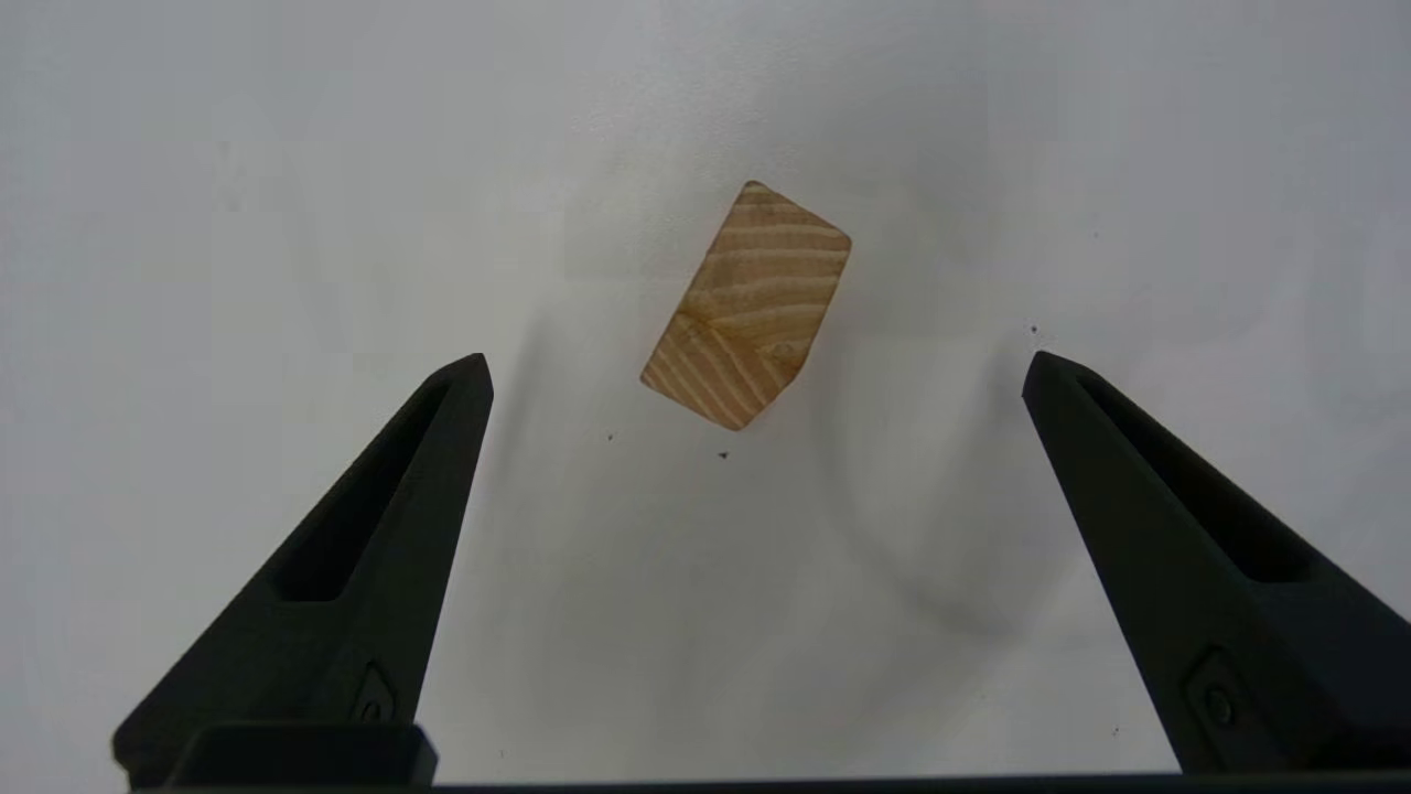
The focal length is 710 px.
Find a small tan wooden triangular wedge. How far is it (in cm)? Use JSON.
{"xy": [742, 329], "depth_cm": 12.7}
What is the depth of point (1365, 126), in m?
0.129
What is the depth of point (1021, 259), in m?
0.141
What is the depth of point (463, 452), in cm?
10.8
